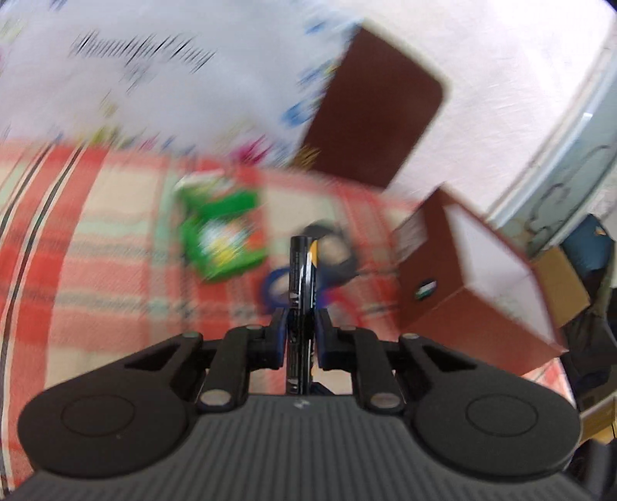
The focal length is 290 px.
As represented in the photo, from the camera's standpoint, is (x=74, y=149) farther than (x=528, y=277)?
No

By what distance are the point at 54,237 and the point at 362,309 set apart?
0.978 ft

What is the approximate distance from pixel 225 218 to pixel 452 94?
43.0cm

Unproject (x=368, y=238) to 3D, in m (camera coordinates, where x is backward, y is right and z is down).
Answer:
(-0.365, 0.089, -0.013)

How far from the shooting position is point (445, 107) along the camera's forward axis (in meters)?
0.411

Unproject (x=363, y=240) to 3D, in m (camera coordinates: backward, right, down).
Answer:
(-0.358, 0.081, -0.010)

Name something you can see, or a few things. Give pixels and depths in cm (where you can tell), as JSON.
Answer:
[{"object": "black marker", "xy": [302, 278], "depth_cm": 13.7}, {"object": "brown cardboard box", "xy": [474, 278]}, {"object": "plaid cloth", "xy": [96, 251], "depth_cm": 19.1}]

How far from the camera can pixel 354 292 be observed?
296mm

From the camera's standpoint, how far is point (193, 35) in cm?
22.7

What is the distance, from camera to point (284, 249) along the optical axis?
0.289 meters

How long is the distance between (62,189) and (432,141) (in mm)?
563

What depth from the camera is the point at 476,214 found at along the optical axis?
13.91 inches

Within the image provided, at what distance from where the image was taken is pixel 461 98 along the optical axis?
0.400 metres

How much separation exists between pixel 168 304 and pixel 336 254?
0.571 ft

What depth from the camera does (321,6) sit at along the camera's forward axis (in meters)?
0.238

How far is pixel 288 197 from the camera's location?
345mm

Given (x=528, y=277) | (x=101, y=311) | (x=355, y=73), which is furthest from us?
(x=528, y=277)

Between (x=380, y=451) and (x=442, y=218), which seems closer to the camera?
(x=380, y=451)
